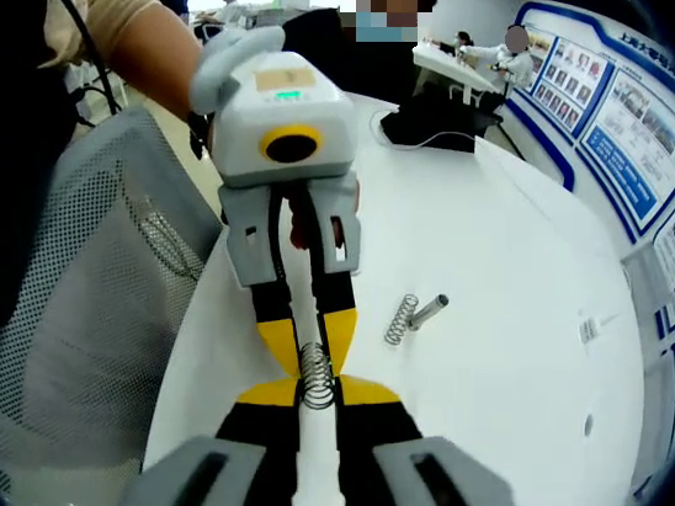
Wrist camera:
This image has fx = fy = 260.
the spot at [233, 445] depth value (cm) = 4.8
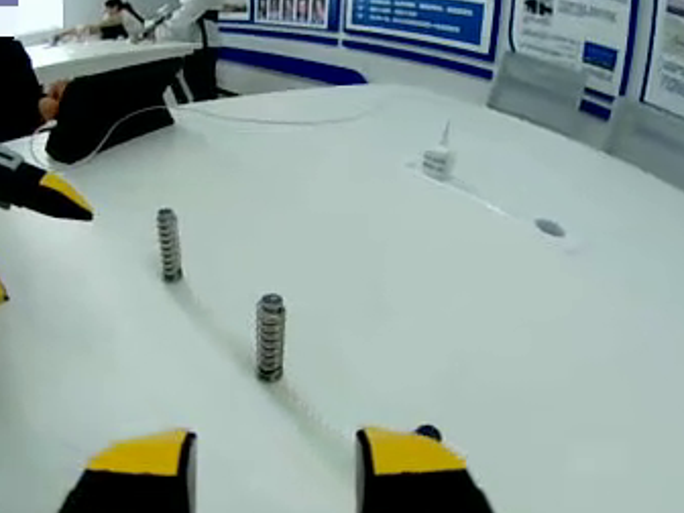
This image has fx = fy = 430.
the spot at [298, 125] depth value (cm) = 70.3
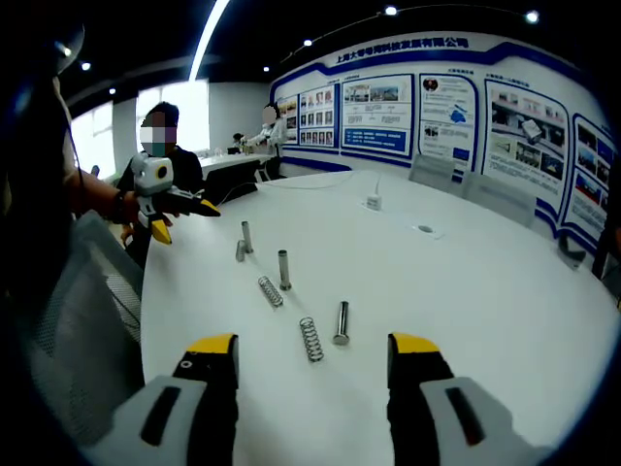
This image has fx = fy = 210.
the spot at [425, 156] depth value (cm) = 169.2
